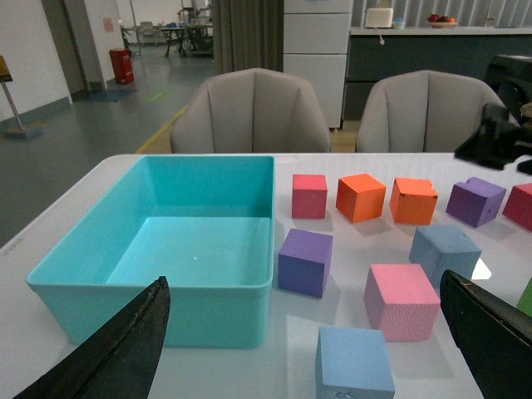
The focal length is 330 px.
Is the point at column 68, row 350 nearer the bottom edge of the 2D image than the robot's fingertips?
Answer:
Yes
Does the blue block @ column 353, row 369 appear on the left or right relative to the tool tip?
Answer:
Right
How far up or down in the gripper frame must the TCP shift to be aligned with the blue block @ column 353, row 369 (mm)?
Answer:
Down 188mm
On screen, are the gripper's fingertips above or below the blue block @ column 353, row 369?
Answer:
Above
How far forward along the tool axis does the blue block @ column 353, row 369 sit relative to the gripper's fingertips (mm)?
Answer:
92mm
